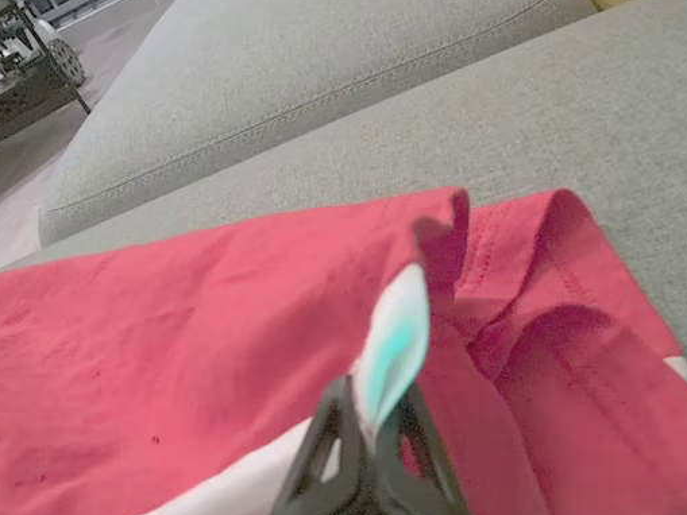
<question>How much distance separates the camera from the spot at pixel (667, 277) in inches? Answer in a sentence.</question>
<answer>From the lens, the spot at pixel (667, 277) is about 7.1 inches away.</answer>
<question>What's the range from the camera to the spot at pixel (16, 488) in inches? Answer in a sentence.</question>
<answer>Relative to the camera, the spot at pixel (16, 488) sits at a depth of 6.5 inches.</answer>
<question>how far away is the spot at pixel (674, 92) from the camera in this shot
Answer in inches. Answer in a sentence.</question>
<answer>In camera coordinates, the spot at pixel (674, 92) has a depth of 9.9 inches.</answer>
